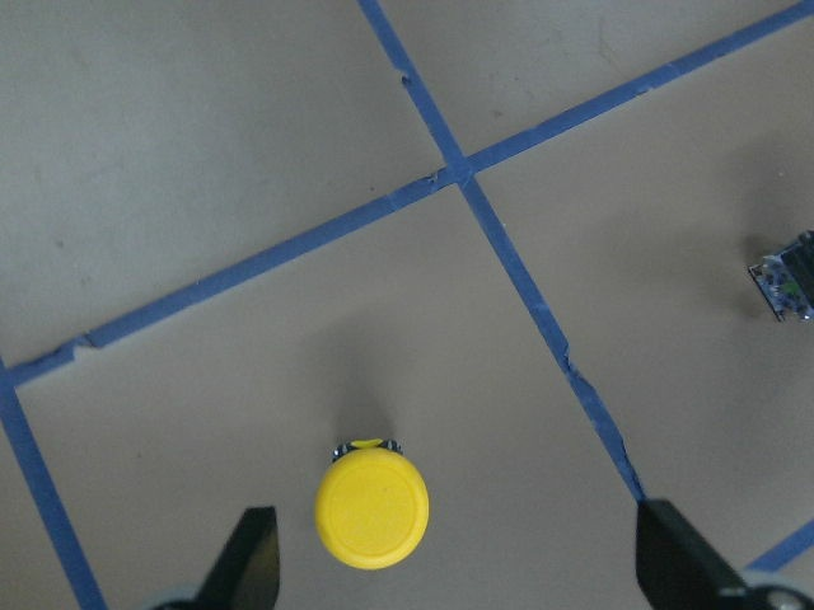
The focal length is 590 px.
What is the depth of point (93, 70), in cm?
30.3
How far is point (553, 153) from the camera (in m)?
0.313
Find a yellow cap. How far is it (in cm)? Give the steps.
Pixel: (372, 496)
Edge pixels: (372, 449), (372, 568)
Apparent size = 568 − 449 = 119 px
Physical size ≈ 3.9 cm
Distance from the camera = focal length × physical size ÷ apparent size = 590 × 3.9 ÷ 119 = 19.3 cm
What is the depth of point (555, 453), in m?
0.282
